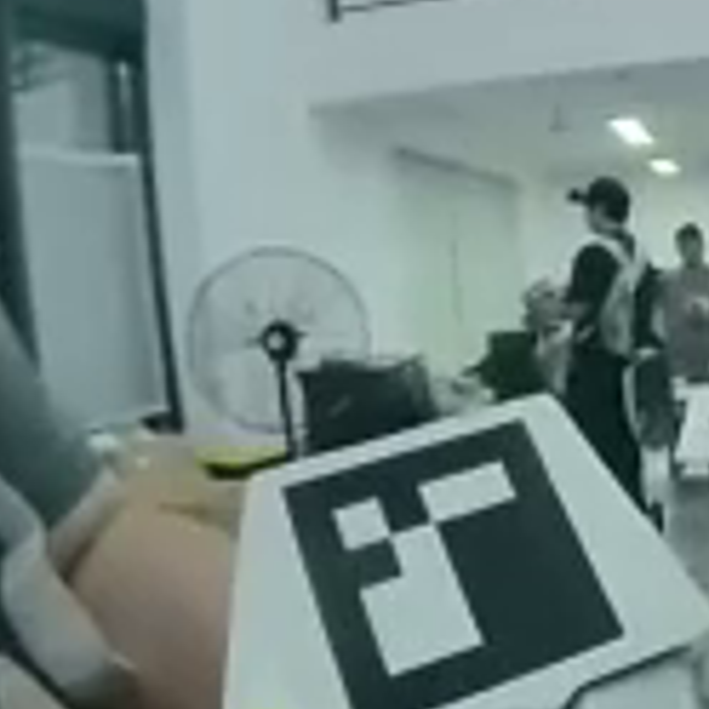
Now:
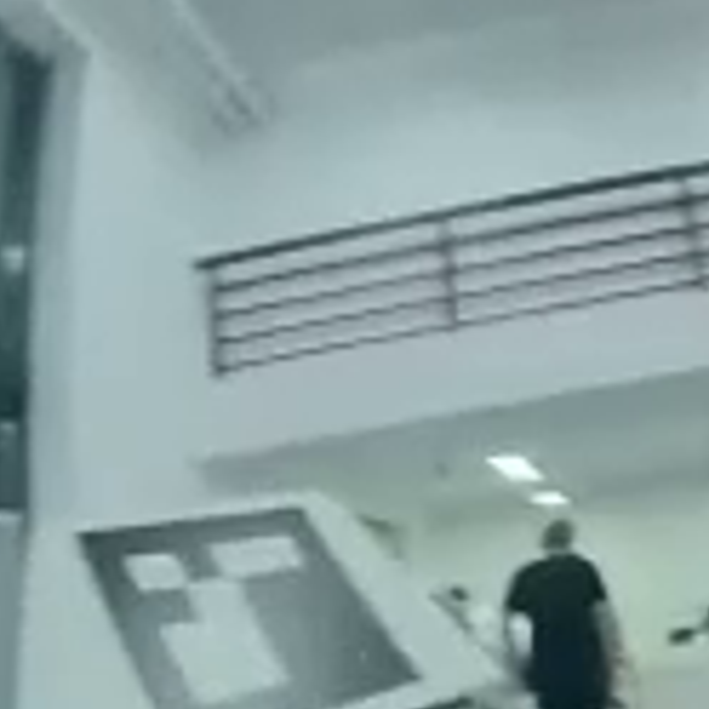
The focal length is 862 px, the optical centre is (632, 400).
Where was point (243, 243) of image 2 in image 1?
out of view
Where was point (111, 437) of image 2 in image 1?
[226, 80]
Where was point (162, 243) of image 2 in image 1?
out of view
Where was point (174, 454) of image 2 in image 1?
[290, 96]
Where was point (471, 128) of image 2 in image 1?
out of view
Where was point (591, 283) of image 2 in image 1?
out of view
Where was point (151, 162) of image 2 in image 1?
out of view
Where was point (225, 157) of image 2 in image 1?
out of view
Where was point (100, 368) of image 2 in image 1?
[212, 14]
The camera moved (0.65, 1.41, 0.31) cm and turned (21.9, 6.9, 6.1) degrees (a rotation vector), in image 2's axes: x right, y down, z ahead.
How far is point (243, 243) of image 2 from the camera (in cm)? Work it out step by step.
Same point in image 1: out of view, so can't triangulate
Estimated depth ≈ 600.2 cm
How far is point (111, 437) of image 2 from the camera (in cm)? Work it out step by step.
Same point in image 1: (226, 80)
Lens distortion: too large to triangulate
Estimated depth ≈ 491.0 cm
